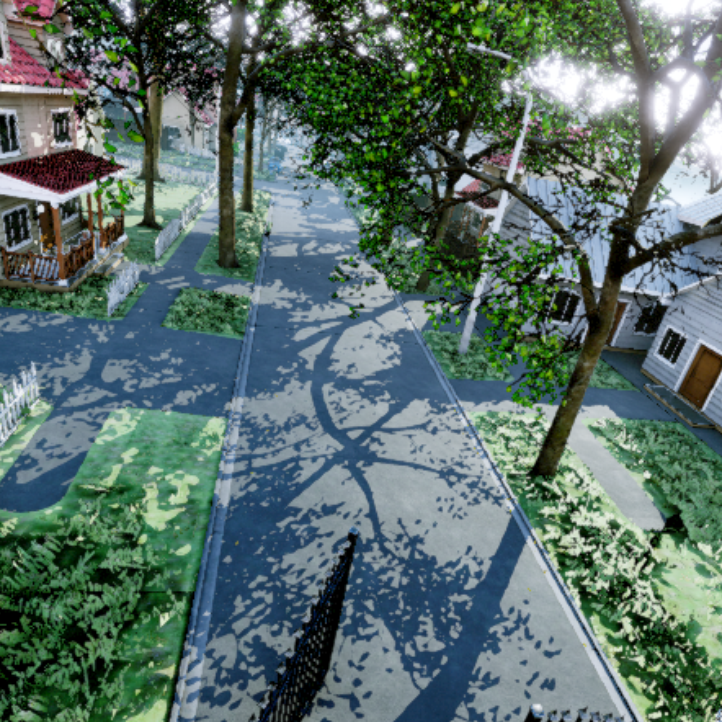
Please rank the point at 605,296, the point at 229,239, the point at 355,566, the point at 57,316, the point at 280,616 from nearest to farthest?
the point at 280,616, the point at 355,566, the point at 605,296, the point at 57,316, the point at 229,239

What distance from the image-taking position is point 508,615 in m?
9.36

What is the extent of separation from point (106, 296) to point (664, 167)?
17860mm

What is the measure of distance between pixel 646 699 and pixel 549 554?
323cm

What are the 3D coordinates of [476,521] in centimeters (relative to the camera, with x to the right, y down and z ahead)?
(267, 373, 1169)

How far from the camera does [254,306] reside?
22223 millimetres

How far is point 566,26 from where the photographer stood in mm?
10766

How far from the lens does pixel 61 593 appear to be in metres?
8.28

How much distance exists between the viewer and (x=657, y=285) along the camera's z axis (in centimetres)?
2249

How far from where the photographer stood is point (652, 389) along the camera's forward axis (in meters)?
20.0

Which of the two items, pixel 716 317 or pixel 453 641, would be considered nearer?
pixel 453 641

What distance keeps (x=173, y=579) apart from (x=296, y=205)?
41515mm

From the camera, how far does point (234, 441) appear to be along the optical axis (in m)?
13.1

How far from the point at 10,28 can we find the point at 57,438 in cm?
1702

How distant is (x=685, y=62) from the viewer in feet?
27.0

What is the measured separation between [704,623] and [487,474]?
18.5 ft

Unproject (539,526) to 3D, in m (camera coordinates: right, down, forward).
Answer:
(4.24, 3.94, 11.89)

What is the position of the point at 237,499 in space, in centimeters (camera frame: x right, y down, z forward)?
(-263, 301, 1121)

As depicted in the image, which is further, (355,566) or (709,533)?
(709,533)

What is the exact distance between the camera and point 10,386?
44.2 feet

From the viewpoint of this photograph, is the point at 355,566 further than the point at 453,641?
Yes

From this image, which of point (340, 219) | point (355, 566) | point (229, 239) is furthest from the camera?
point (340, 219)

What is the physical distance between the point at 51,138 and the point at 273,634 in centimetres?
2154
